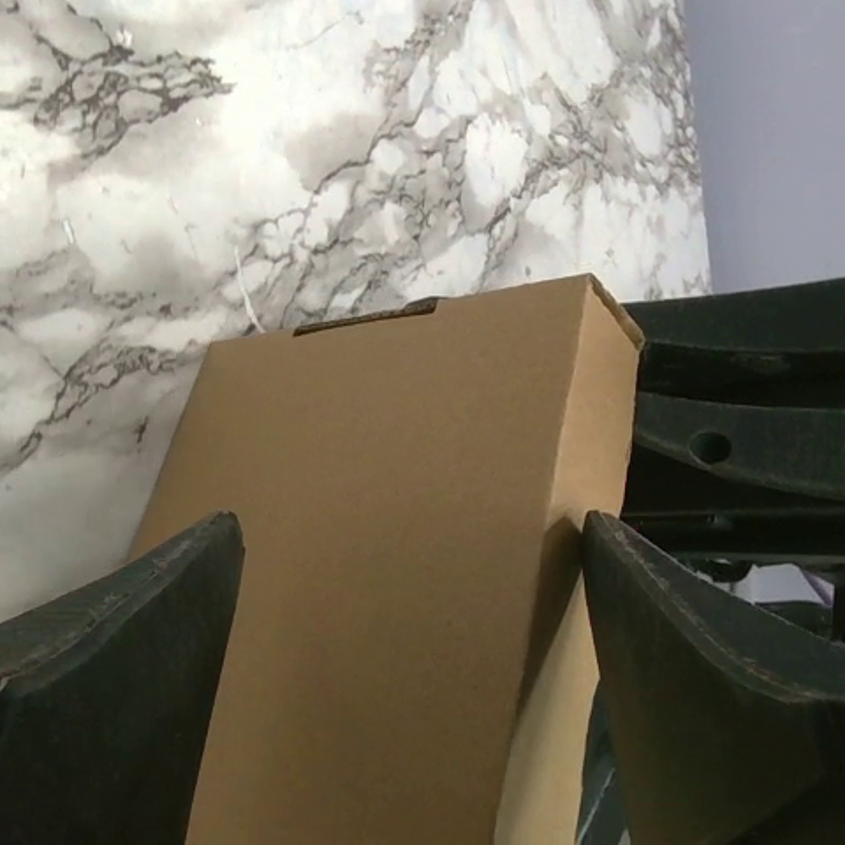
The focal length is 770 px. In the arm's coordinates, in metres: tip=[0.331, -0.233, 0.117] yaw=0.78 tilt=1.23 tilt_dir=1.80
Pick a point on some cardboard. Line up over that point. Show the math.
Cardboard: pixel (404, 439)
Spot straight below the gripper: (102, 513)
Offset right in the picture ~ 0.014 m
Offset up in the picture ~ 0.018 m
Picture right, in the arm's axes = (cos(yaw), sin(yaw)) = (cos(0.78), sin(0.78)) = (0.711, 0.703)
Picture up, in the arm's axes = (-sin(yaw), cos(yaw)) = (-0.703, 0.711)
Move = offset right * picture right + offset up * picture up = 0.014 * (0.711, 0.703) + 0.018 * (-0.703, 0.711) = (-0.003, 0.023) m
Goal = tip + move = (0.331, -0.233) + (-0.003, 0.023) = (0.328, -0.210) m
Distance to move = sqrt((-0.003)**2 + 0.023**2) = 0.023 m
Lined up before the move (within 0.02 m)? 0.023 >= 0.02, so no
